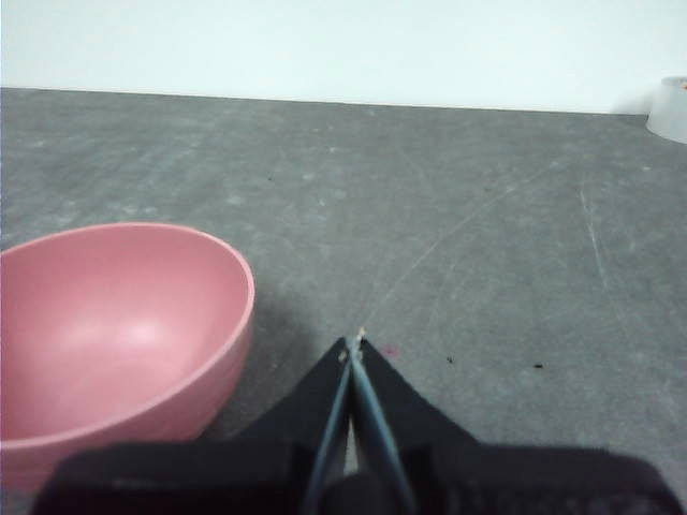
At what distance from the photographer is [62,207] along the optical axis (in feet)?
1.467

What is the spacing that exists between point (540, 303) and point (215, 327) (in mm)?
223

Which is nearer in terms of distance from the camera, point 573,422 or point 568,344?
point 573,422

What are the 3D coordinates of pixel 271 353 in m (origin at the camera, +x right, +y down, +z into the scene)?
(-0.050, 0.060, 0.298)

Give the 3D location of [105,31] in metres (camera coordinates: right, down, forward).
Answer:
(-0.366, -0.334, 0.721)

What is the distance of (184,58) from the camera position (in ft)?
2.411

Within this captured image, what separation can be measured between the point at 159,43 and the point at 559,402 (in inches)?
28.61

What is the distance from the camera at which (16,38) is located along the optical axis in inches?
28.88

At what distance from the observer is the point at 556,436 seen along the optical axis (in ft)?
0.830

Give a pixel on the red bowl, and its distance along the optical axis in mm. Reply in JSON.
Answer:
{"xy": [113, 323], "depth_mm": 281}

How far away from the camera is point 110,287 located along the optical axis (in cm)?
28.1

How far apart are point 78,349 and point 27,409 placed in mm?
40

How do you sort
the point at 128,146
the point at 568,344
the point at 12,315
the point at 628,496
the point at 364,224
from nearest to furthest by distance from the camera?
the point at 628,496
the point at 12,315
the point at 568,344
the point at 364,224
the point at 128,146

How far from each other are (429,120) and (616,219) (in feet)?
1.035

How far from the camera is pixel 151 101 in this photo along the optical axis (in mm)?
733

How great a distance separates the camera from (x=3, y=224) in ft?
1.374

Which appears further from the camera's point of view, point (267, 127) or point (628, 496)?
point (267, 127)

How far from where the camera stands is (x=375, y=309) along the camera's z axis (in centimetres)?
33.6
